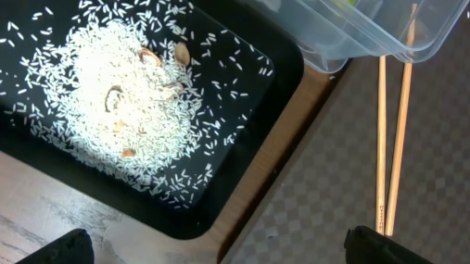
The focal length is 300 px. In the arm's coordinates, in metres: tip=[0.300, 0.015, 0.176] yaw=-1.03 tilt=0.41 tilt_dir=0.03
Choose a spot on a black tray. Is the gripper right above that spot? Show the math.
Black tray: at (183, 223)
Where the gripper would land: (175, 154)
Error right in the picture ≈ 0.006 m
Error up in the picture ≈ -0.061 m
Picture right, in the arm's axes = (cos(yaw), sin(yaw)) = (cos(-1.03), sin(-1.03)) = (0.515, -0.857)
Picture up, in the arm's axes = (-sin(yaw), cos(yaw)) = (0.857, 0.515)
Move = error right * picture right + error up * picture up = 0.006 * (0.515, -0.857) + (-0.061) * (0.857, 0.515) = (-0.049, -0.037) m
Target = tip + move = (0.300, 0.015) + (-0.049, -0.037) = (0.251, -0.022) m
Length of the move = sqrt((-0.049)^2 + (-0.037)^2) = 0.061 m
Lined up (within 0.02 m)? 0.061 >= 0.02, so no
